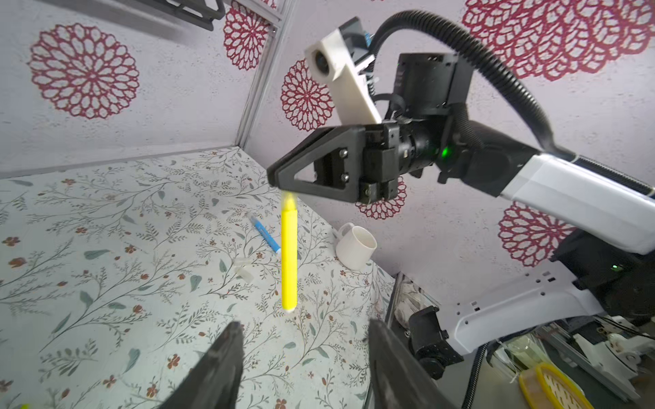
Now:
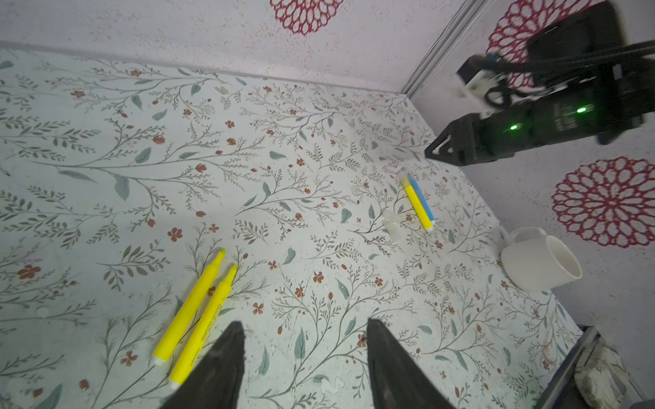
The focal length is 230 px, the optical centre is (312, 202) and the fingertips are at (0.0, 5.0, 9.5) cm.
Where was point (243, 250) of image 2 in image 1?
[60, 388]
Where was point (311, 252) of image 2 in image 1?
[160, 339]
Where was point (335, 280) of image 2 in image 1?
[194, 353]
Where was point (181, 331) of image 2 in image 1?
out of view
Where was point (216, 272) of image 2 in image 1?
out of view
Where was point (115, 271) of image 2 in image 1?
out of view
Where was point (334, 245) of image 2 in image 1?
[187, 318]
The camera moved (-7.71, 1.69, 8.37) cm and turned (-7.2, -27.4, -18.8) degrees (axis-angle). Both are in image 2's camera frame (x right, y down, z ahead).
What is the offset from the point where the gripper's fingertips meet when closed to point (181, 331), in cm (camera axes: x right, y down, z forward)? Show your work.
Same point in image 1: out of view, so can't triangulate
Depth ≈ 23.0 cm
Right of the camera ≈ -13.0 cm
Down from the camera ≈ 12.2 cm
Offset = (right, down, depth) - fingertips = (-13.0, 12.2, 23.0) - (0.0, 5.0, 9.5) = (-13.0, 7.2, 13.5) cm
Is that point where the fingertips would close? no
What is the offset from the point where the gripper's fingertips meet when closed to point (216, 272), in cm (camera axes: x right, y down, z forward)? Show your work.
Same point in image 1: out of view, so can't triangulate
Depth ≈ 26.6 cm
Right of the camera ≈ -11.0 cm
Down from the camera ≈ 7.7 cm
Offset = (right, down, depth) - fingertips = (-11.0, 7.7, 26.6) - (0.0, 5.0, 9.5) = (-11.0, 2.7, 17.1) cm
Is that point where the fingertips would close? no
